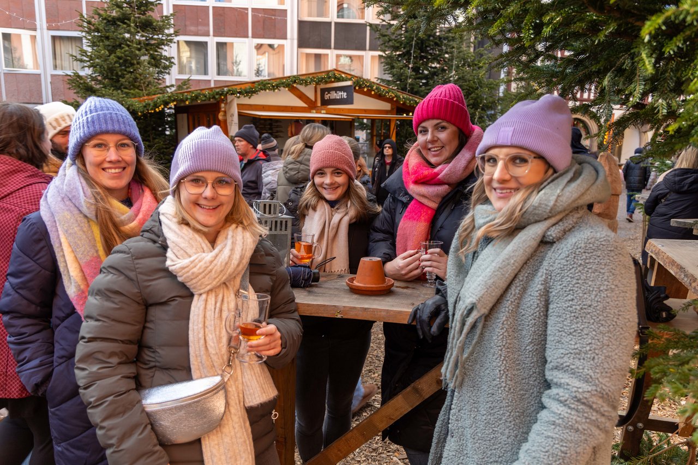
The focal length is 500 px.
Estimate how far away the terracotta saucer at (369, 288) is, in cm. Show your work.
Edge pixels: (346, 284), (393, 285)
Real size ~ 23.0 cm
Size in pixels = sqrt((393 - 346)**2 + (285 - 284)**2) = 47 px
Depth = focal length * real size / size in pixels = 500 * 23.0 / 47 = 244.7 cm
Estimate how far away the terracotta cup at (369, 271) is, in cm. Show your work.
Edge pixels: (354, 280), (385, 280)
Real size ~ 15.0 cm
Size in pixels = 385 - 354 = 31 px
Depth = focal length * real size / size in pixels = 500 * 15.0 / 31 = 241.9 cm
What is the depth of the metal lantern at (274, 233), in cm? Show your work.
Edge pixels: (256, 200), (288, 266)
Real size ~ 38.4 cm
Size in pixels = sqrt((288 - 256)**2 + (266 - 200)**2) = 73 px
Depth = focal length * real size / size in pixels = 500 * 38.4 / 73 = 263.0 cm
